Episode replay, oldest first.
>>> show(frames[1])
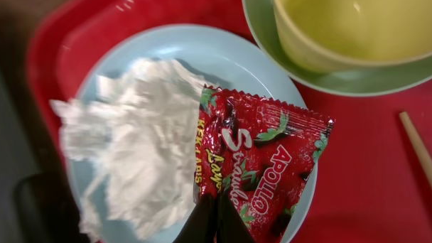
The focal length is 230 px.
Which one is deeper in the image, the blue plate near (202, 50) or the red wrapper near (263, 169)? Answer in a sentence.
The blue plate is further.
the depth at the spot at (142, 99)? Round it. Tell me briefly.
16 cm or so.
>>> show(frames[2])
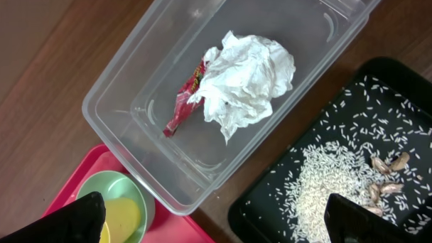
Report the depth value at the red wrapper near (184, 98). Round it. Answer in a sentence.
It's 33 cm away.
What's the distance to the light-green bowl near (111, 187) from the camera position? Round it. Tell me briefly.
Looks like 35 cm.
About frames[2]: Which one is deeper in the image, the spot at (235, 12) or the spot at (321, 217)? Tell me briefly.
The spot at (235, 12), I'd say.
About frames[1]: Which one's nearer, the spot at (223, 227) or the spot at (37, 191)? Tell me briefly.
Going with the spot at (223, 227).
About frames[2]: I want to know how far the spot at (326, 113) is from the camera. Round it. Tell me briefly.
Estimated at 30 cm.
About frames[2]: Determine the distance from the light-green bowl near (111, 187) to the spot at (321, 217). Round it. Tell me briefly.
30 cm
